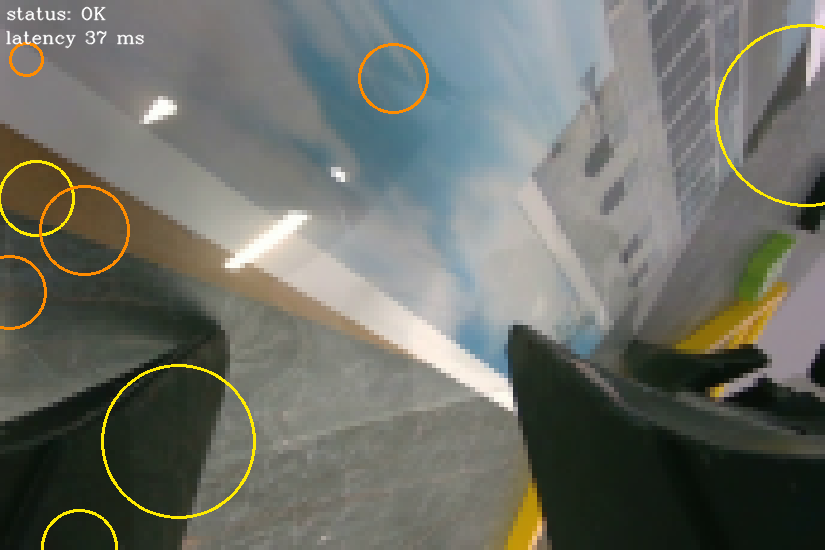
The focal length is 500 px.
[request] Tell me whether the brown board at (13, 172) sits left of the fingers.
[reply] yes
